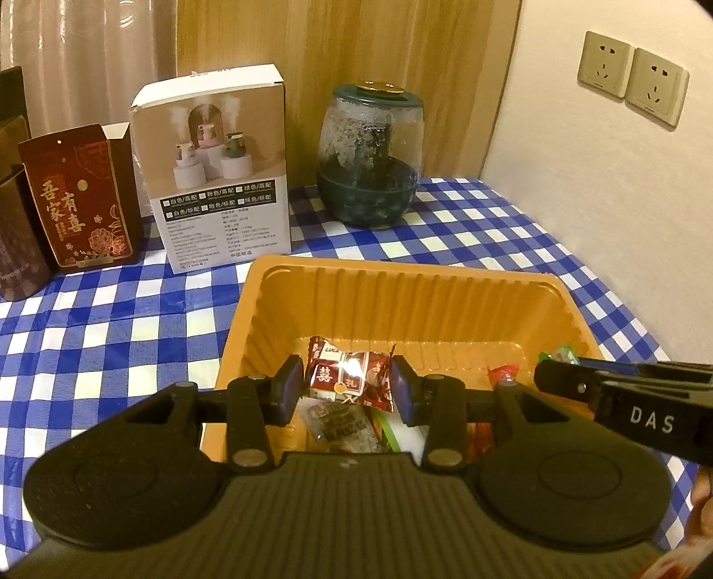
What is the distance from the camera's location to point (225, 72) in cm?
25.8

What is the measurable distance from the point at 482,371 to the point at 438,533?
0.827 ft

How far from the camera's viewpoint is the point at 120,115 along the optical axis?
0.90 meters

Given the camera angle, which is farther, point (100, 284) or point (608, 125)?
point (608, 125)

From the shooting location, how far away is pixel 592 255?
39.8 centimetres

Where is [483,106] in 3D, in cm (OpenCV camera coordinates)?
(23.2, -30.2, 48.1)

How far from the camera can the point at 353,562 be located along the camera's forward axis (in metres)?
0.04

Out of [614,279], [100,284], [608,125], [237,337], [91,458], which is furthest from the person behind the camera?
[614,279]

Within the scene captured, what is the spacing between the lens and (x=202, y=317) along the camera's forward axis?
0.935 ft

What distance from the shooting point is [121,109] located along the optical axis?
2.916 feet

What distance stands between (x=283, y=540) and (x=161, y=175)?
0.29 m

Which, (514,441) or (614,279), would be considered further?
(614,279)

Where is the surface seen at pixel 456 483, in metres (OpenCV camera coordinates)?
(0.020, 0.038, 0.051)

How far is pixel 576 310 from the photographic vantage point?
0.24 m

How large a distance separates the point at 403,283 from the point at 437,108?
0.35 m

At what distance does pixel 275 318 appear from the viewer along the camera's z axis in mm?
248

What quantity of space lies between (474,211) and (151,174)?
439 millimetres

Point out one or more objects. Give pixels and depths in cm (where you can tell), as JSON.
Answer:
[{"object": "wall", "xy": [602, 186], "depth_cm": 35.5}, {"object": "white product box", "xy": [217, 173], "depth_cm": 26.9}, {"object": "red snack packet", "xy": [352, 373], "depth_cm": 15.2}, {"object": "red gift box", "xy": [76, 196], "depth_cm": 24.5}, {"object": "green-based glass jar", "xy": [370, 156]}, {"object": "orange plastic tray", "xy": [400, 307], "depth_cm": 26.8}]
